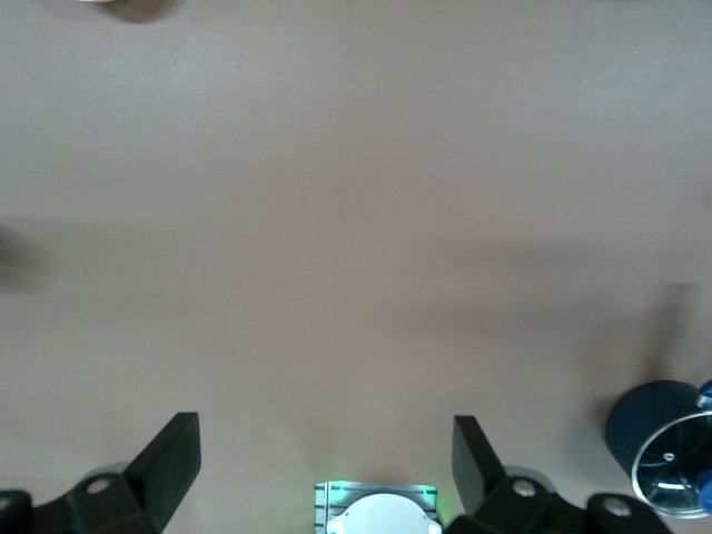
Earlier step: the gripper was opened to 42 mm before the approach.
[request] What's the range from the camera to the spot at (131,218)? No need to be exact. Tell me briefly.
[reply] Looks like 56 centimetres.
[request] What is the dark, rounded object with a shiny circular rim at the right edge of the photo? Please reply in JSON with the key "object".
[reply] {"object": "cup-like container"}
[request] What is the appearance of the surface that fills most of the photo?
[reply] It is a plain, smooth, light greyish-beige surface with soft shadows on it.
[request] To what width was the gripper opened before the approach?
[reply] The gripper was opened to 42 mm before the approach.
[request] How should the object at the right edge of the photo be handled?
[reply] It should be grasped gently around its outer side and kept steady, so that it does not tip or get scratched.
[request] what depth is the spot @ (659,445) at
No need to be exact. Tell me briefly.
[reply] 57 centimetres, roughly.
